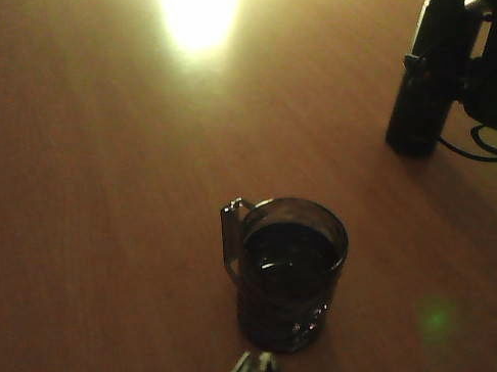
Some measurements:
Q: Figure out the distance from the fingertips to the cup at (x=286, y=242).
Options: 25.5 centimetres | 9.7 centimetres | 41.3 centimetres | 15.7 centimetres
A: 25.5 centimetres
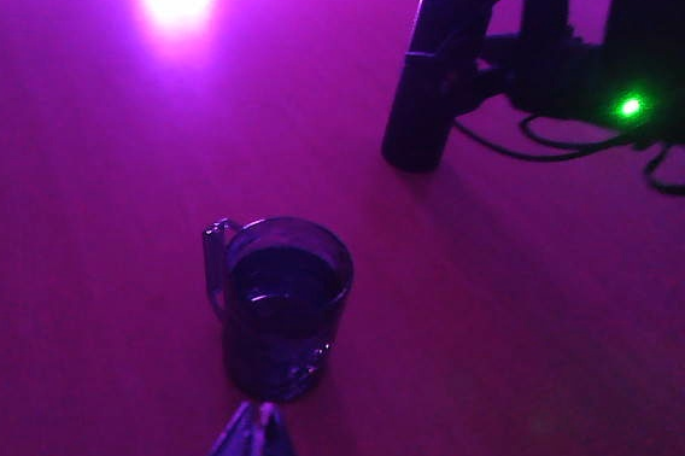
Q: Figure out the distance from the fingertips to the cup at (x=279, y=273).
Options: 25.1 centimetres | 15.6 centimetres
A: 25.1 centimetres
